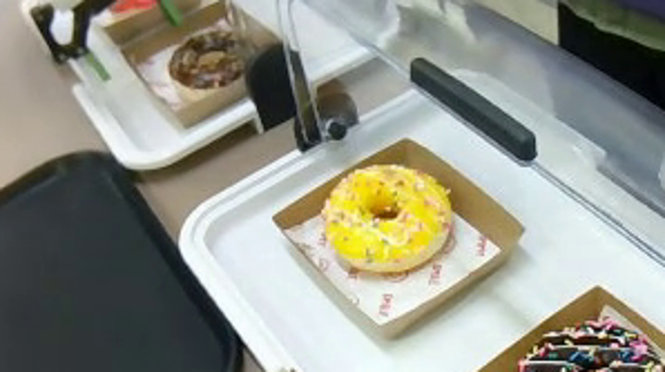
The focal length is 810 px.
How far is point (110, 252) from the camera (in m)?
0.631
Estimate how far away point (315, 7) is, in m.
0.514
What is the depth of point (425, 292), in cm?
55.6
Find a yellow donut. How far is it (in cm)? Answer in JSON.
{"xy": [384, 214], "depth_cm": 58.7}
